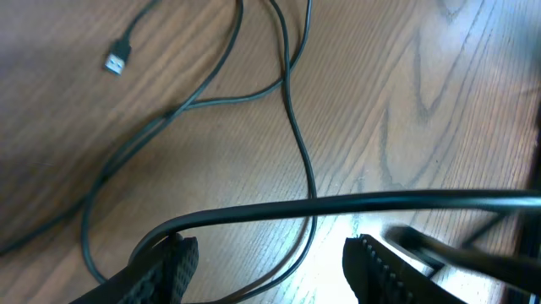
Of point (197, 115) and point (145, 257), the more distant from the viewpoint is point (197, 115).
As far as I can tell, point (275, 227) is 25 centimeters from the camera.
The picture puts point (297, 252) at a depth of 25 centimeters.
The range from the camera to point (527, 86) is 35 centimeters.
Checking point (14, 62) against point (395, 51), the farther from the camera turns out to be point (395, 51).
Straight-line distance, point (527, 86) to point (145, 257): 47 centimeters.
